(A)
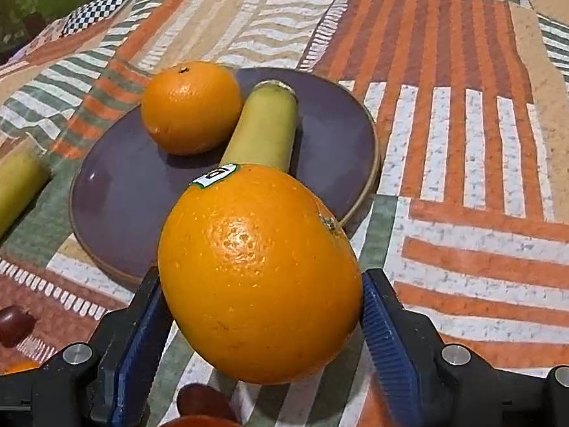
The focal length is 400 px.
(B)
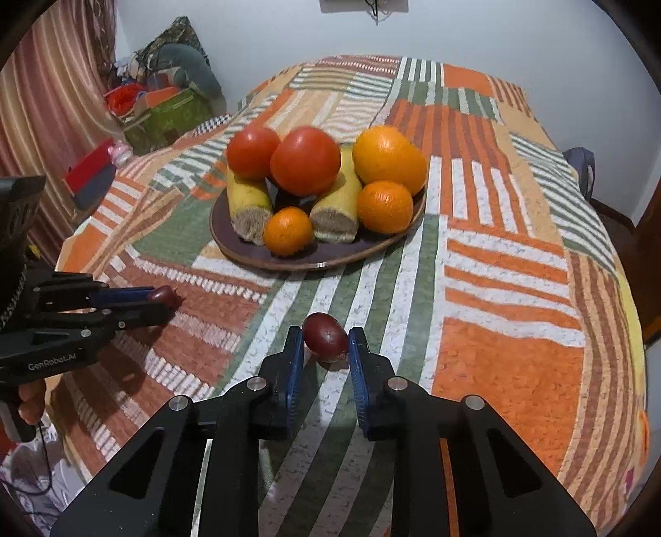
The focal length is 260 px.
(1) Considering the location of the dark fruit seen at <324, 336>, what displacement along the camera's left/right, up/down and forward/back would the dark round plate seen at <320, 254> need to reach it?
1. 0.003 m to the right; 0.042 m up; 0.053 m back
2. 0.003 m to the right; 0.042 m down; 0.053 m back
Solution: 2
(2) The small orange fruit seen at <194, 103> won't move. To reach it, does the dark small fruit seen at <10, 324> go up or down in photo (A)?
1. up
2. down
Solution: 1
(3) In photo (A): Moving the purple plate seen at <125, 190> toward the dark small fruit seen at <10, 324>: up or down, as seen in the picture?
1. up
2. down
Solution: 2
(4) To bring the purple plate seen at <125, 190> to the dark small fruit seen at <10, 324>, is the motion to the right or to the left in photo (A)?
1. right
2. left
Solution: 2
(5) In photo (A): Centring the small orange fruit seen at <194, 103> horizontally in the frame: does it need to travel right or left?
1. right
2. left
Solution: 1
